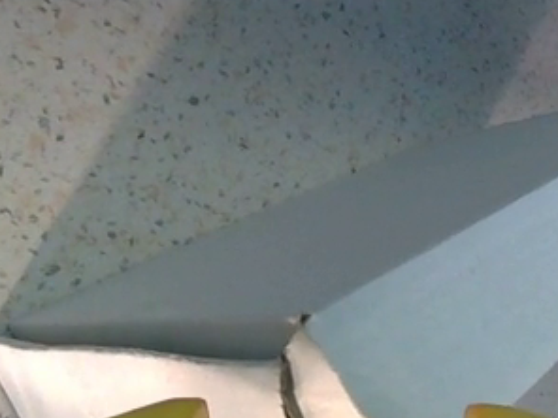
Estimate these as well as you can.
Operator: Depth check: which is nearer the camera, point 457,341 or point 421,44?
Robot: Point 457,341.
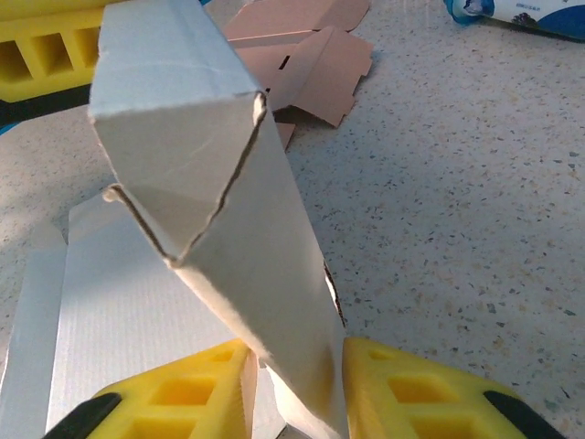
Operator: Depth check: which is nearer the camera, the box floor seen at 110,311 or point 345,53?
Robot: The box floor seen at 110,311.
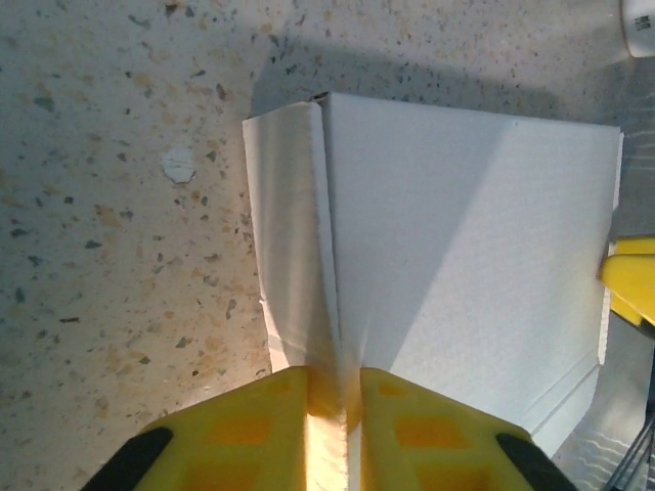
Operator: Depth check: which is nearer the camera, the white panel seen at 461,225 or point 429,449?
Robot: Point 429,449.
